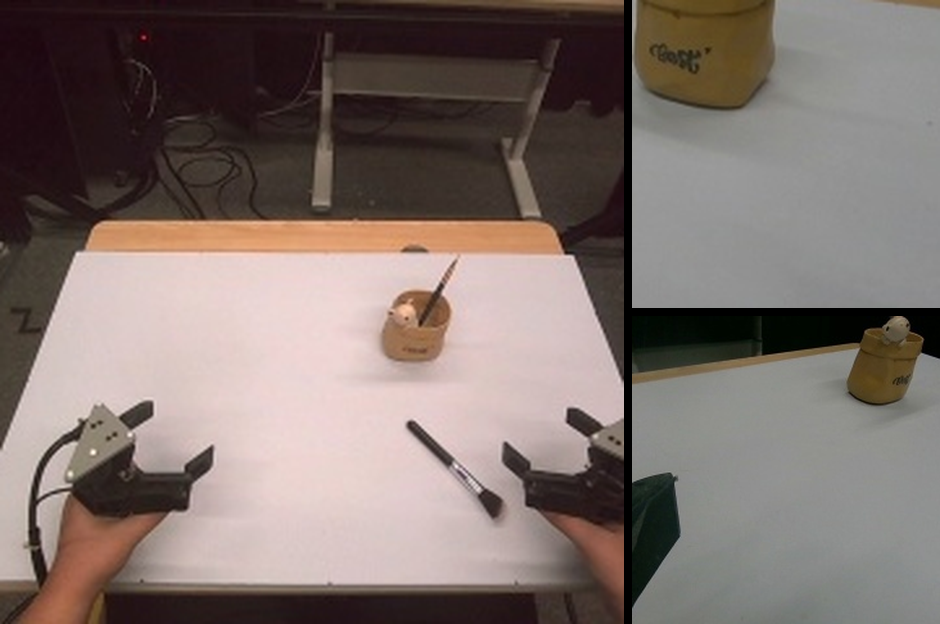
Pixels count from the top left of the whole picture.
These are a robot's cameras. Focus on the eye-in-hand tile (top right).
Depth estimate for the pot near column 706, row 22, please. Answer in a sentence.
It's 24.2 centimeters away.
Who's farther from the camera here, point column 713, row 113 or point column 678, row 254? Tell me briefly.
Point column 713, row 113, I'd say.
Determine the distance from the pot near column 706, row 22 to point column 752, row 68. Answer in a sentence.
It's about 4.1 centimeters.
Need depth of point column 659, row 209 from the camera. Answer in a sentence.
I'd say 21.1 centimeters.
Range to point column 752, row 68? Answer in a sentence.
Point column 752, row 68 sits about 27.2 centimeters away.
At what distance from the camera does point column 897, row 261 appear? Tell me briefly.
Somewhere near 20.1 centimeters.
What's the distance from my viewpoint to point column 908, row 267? Answer in a sentence.
It's about 19.9 centimeters away.
Camera distance of point column 810, row 205? Tell me briefly.
Somewhere near 22.3 centimeters.
